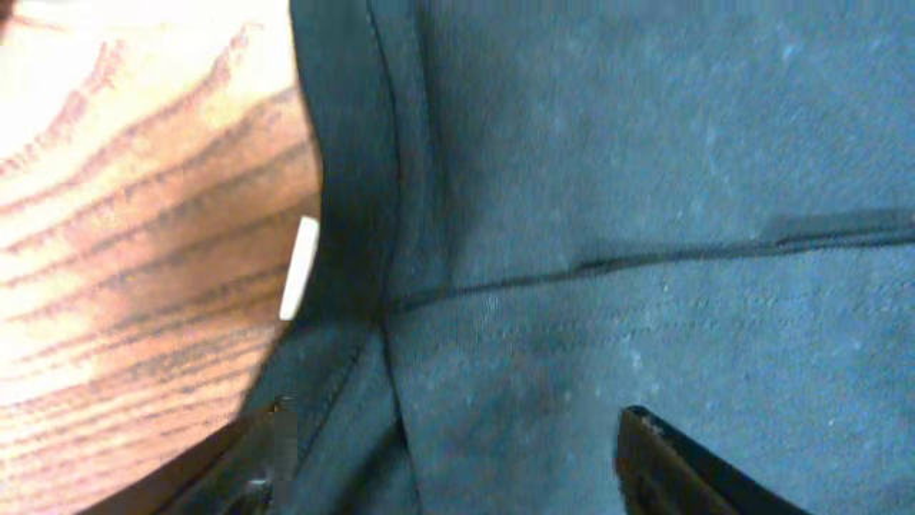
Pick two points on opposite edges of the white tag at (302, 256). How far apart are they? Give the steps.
Physical size ≈ 2.7 cm
Edge pixels: (288, 319), (312, 218)
Apparent size = √((312 − 288)² + (319 − 218)²) = 104 px
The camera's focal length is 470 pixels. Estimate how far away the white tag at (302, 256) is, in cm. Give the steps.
Distance from the camera = focal length × physical size ÷ apparent size = 470 × 2.7 ÷ 104 = 12.2 cm
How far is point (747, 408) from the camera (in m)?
0.141
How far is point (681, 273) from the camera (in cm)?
13.1
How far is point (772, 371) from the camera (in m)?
0.140
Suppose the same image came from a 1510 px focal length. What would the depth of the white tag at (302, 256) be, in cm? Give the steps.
Distance from the camera = focal length × physical size ÷ apparent size = 1510 × 2.7 ÷ 104 = 39.2 cm
